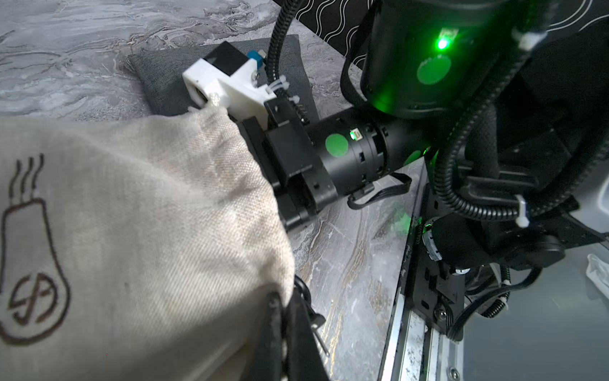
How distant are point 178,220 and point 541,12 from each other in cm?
17.0

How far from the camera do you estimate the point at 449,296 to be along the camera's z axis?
29.9 cm

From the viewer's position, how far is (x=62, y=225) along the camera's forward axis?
96 mm

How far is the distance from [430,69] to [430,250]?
0.829 ft

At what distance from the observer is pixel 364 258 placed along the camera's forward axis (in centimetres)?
29.3

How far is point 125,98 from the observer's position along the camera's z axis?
24.7 centimetres

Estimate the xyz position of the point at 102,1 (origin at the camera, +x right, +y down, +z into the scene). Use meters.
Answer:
(-0.272, -0.239, 0.290)

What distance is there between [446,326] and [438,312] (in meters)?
0.015

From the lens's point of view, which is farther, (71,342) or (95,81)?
(95,81)

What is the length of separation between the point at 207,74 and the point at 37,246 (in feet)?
0.452

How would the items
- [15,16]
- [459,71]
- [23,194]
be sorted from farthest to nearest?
[15,16] > [459,71] > [23,194]

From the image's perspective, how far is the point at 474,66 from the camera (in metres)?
0.124

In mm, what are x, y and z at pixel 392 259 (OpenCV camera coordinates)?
(105, 77, 310)

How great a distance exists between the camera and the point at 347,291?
266mm

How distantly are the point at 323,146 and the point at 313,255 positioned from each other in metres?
0.147

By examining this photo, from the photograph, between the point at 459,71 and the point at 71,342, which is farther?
the point at 459,71

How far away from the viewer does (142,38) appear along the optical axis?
291 millimetres

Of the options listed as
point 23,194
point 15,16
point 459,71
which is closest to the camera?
point 23,194

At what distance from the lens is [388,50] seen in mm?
123

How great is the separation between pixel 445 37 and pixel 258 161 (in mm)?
109

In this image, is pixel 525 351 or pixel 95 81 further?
pixel 525 351

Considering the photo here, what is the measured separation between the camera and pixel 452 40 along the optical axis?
4.43 inches

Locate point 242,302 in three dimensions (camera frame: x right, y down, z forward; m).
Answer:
(-0.028, 0.046, 0.109)
